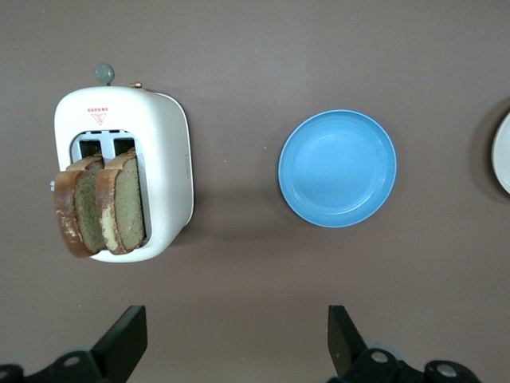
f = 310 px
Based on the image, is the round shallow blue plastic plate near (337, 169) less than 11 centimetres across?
No
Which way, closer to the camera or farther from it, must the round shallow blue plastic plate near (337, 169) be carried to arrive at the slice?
closer
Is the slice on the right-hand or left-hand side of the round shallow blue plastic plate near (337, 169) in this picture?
left
